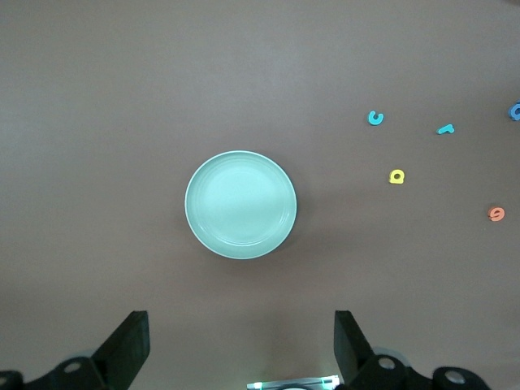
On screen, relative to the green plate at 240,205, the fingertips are lower.
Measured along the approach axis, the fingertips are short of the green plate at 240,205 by 16.4 inches.
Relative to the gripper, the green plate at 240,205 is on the left.
